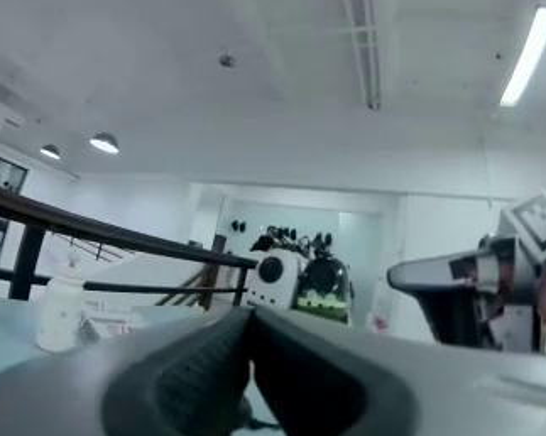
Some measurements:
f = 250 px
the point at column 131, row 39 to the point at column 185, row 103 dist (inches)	67
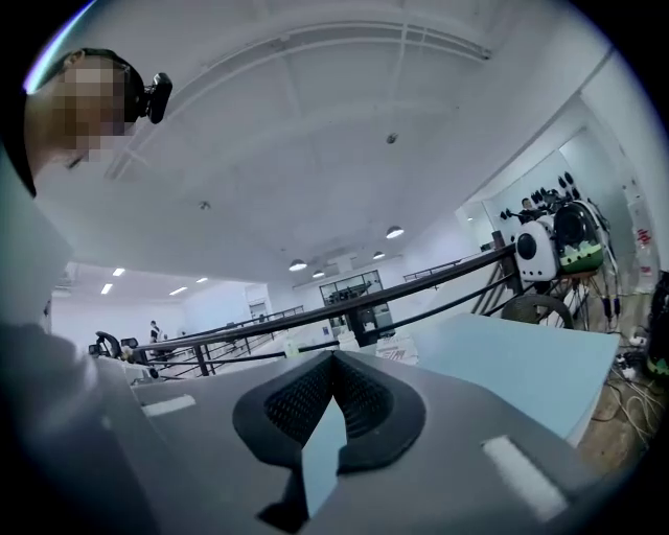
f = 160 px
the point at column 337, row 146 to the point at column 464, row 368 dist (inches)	135
